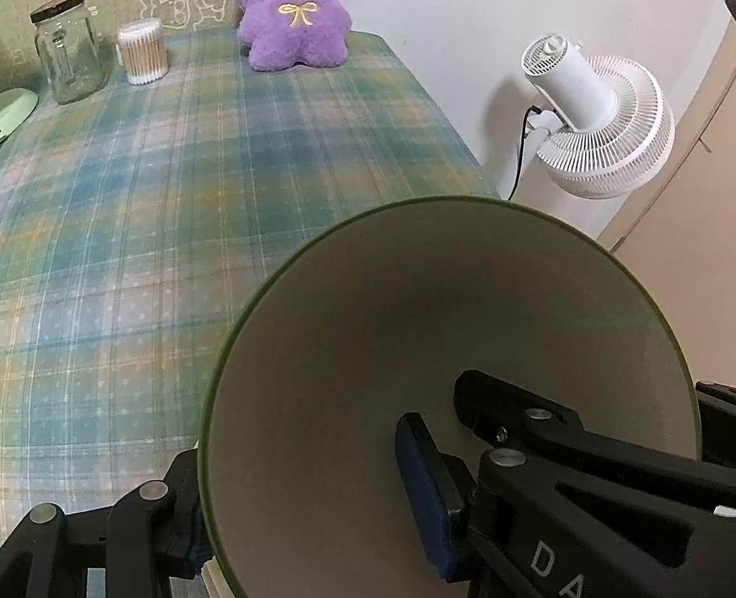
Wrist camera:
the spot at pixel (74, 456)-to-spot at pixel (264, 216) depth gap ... 10.8 cm
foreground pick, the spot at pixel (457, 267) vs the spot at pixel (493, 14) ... The spot at pixel (457, 267)
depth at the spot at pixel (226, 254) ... 24.1 cm
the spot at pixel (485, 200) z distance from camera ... 10.0 cm
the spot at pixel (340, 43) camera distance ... 39.3 cm
